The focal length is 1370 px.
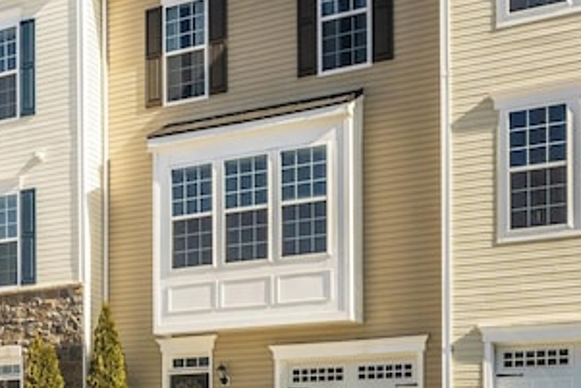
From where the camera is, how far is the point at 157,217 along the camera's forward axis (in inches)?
881

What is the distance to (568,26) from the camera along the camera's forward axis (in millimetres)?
18572

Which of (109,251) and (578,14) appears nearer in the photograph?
(578,14)

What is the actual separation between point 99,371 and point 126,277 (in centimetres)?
184

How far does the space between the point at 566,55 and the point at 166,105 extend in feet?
24.5

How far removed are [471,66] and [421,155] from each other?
1.68m

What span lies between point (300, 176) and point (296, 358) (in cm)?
283

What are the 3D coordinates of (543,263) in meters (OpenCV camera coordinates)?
(3.39, 0.93, 18.45)

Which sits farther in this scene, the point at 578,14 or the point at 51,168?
the point at 51,168

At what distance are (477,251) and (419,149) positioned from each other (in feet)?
6.85

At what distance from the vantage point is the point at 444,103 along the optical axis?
19394mm

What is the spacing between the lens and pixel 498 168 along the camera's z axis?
1887 cm

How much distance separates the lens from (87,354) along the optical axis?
23.0 meters

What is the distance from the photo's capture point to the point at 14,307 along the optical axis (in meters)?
24.0

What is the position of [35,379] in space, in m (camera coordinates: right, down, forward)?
(-4.22, 3.07, 22.61)

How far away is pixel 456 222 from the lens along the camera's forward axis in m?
19.2

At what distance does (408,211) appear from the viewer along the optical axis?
20321mm

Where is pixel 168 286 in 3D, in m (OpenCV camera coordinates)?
(-1.97, 1.50, 22.18)

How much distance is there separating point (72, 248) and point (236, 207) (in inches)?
135

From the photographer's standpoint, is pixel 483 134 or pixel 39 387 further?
pixel 39 387

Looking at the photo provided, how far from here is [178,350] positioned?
22570 mm
